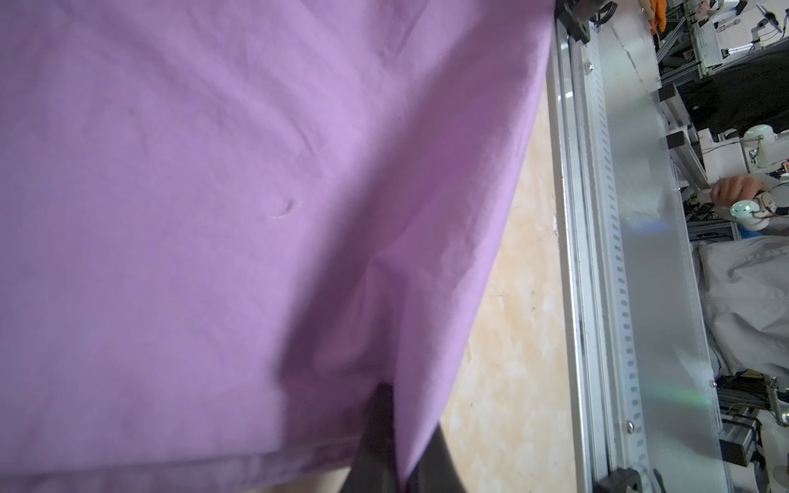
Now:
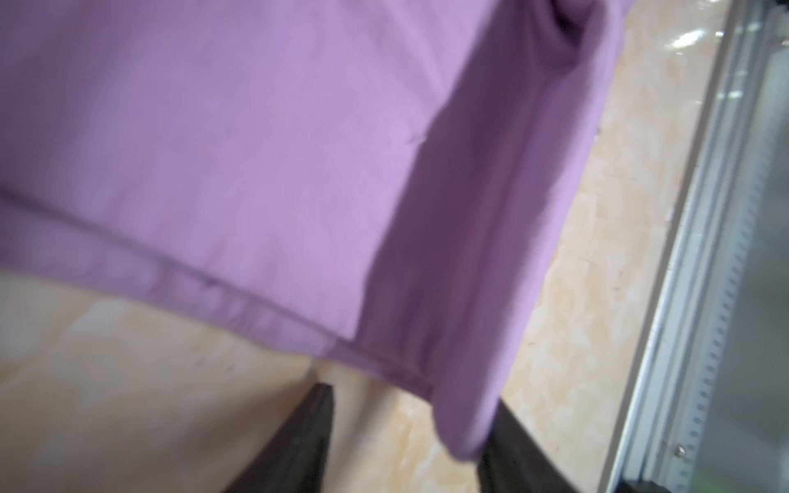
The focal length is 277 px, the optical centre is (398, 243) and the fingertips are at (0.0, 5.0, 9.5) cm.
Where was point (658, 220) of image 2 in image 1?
[548, 232]
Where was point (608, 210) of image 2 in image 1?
[504, 243]
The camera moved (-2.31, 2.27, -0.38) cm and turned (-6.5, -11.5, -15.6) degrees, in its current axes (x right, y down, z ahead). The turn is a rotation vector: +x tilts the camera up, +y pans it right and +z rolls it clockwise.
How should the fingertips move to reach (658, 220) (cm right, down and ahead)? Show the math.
Same point in image 1: (548, 232)
Lens distortion: small
With the camera's turn undone = (548, 232) rotated by (6.5, 11.5, 15.6) degrees = (631, 252)
Parallax in y = 252 - 220 = 32 px
Pixels from centre = 252 - 243 = 9 px
Depth = (focal length * move down - pixels from centre * move ahead) / parallax = (277 * 2.27 - 9 * (-0.38)) / 32 = (628.79 - (-3.42)) / 32 = 632.21 / 32 = 19.8 cm
Right of the camera: about 18.7 cm
Down from the camera: about -1.5 cm
From the fingertips = (right, down, depth) - fingertips = (18.7, -1.5, 19.8) - (0.0, 5.0, 9.5) = (18.7, -6.5, 10.3) cm
Between the fingers? no
